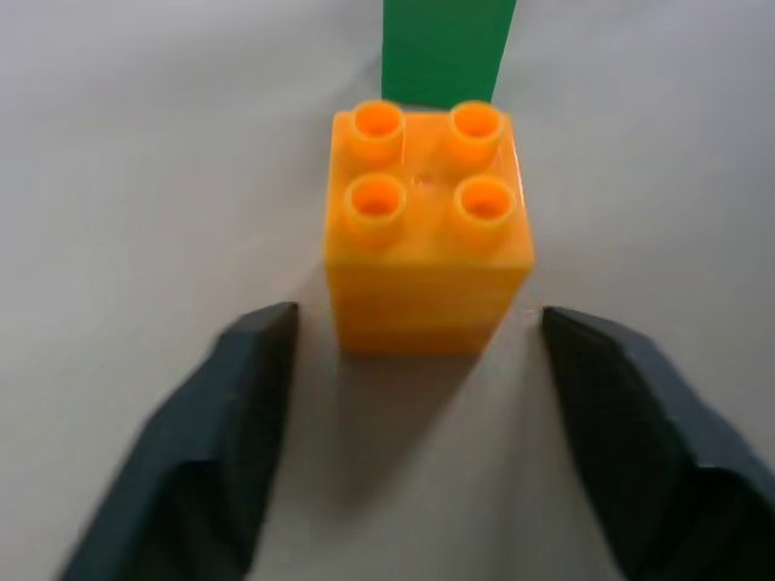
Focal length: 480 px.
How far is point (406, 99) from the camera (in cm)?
13.3
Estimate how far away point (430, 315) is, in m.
0.086
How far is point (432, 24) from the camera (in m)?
0.113
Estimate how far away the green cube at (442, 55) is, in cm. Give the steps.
True size ≈ 3.0 cm
Edge pixels: (383, 55), (501, 55)
Size in the image = 501 − 383 = 118 px
Distance from the camera = focal length × true size / size in the image = 480 × 3.0 / 118 = 12.2 cm
